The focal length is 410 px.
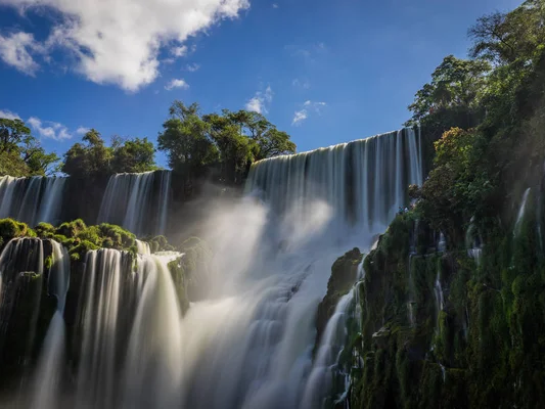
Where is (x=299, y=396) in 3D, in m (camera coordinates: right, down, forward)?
(0.86, 6.19, 13.37)

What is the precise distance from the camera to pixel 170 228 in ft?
113

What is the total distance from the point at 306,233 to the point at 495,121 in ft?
60.0

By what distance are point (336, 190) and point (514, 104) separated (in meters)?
17.6

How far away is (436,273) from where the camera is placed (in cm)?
1120

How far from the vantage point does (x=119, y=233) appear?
75.1 feet

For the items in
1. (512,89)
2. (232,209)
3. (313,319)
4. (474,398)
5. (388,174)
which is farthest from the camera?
(232,209)

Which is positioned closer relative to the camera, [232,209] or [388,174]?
[388,174]

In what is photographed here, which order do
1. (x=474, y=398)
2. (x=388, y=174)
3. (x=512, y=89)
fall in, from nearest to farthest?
(x=474, y=398) → (x=512, y=89) → (x=388, y=174)

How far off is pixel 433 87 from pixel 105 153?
1200 inches

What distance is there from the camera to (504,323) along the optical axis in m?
8.75

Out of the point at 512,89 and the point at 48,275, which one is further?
the point at 48,275

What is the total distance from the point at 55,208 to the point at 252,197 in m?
18.0

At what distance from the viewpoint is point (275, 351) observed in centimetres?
1605

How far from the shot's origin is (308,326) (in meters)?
16.2

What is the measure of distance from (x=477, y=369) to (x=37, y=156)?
189 feet

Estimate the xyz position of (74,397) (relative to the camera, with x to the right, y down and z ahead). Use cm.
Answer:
(-786, 764, 1663)

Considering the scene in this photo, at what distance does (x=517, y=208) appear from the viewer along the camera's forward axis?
9.86 meters

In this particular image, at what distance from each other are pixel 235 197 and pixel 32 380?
66.7 feet

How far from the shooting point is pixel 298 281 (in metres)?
21.4

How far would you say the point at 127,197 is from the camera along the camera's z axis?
36055 mm

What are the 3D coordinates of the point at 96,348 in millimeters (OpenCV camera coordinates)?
(-7307, 5972, 17412)

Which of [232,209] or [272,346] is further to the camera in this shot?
[232,209]
